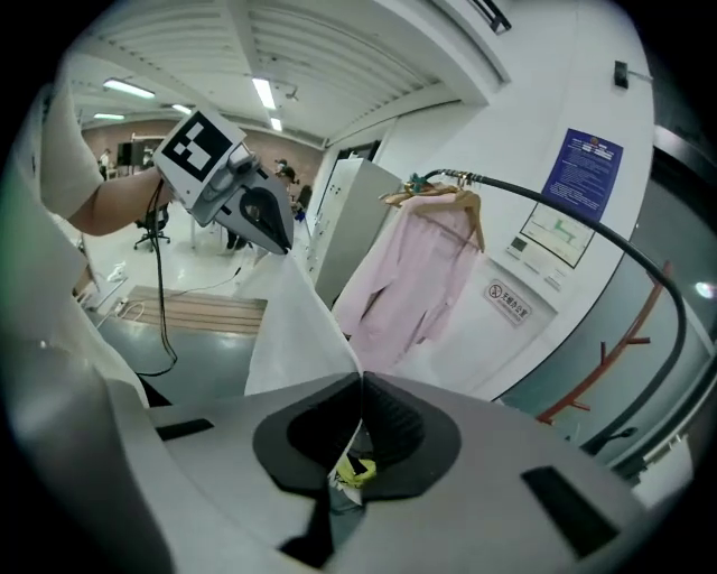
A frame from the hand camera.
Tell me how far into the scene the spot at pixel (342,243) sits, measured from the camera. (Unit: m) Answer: Its depth is about 1.554 m.
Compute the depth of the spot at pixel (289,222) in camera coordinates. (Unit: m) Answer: Around 0.208 m.
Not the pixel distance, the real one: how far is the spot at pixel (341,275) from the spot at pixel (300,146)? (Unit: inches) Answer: Estimated: 188.5 in.
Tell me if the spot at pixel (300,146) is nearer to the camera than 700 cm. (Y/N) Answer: Y.
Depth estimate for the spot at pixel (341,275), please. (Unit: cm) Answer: About 176.3 cm from the camera.
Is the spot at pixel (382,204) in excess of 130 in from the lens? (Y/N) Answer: N.
